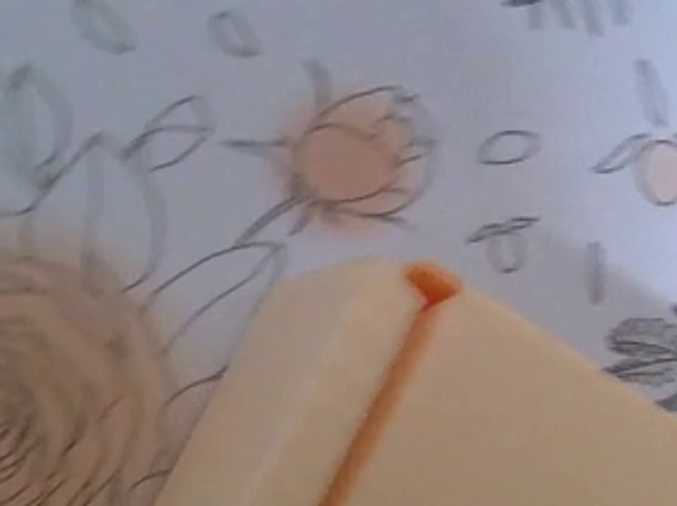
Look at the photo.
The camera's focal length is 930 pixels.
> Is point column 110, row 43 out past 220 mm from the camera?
No
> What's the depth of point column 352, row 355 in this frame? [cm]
Approximately 8.6 cm
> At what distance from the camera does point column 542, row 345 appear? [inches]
Approximately 3.6 in
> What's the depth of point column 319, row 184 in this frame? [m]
Approximately 0.120 m
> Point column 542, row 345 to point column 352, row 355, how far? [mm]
Approximately 20 mm
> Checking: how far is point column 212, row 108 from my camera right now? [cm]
Approximately 11.6 cm
